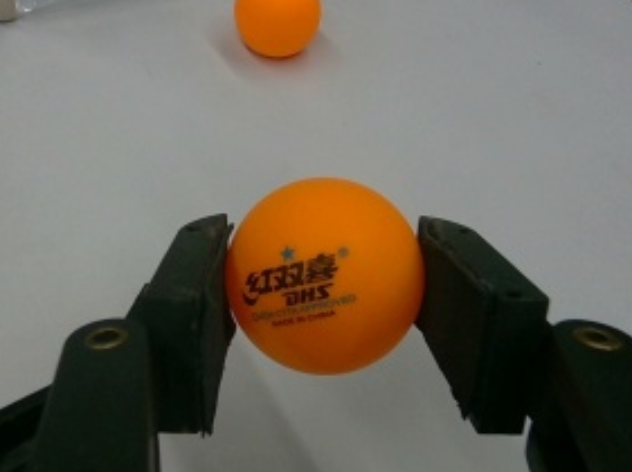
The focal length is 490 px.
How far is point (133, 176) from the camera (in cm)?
18.9
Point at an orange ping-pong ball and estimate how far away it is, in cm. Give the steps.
Pixel: (324, 257)
Endpoints: (254, 206), (394, 346)
Size in the image = √((394 - 254)² + (346 - 206)²) = 198 px
Real size ≈ 3.1 cm
Depth = focal length × real size / size in the image = 490 × 3.1 / 198 = 7.7 cm
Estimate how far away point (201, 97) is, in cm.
21.6
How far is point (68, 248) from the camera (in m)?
0.169
